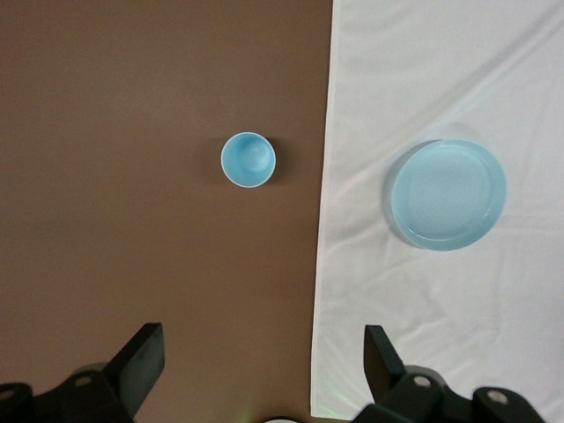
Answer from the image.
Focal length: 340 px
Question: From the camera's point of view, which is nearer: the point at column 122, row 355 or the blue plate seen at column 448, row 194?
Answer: the point at column 122, row 355

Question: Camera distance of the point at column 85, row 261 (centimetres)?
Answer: ~60.5 cm

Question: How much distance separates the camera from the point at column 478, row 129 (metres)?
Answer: ~0.538 m

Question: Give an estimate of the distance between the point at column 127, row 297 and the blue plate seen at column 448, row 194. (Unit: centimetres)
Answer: ~58.9 cm

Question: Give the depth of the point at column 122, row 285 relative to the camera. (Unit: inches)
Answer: ~24.2 in

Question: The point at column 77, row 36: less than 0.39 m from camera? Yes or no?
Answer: no

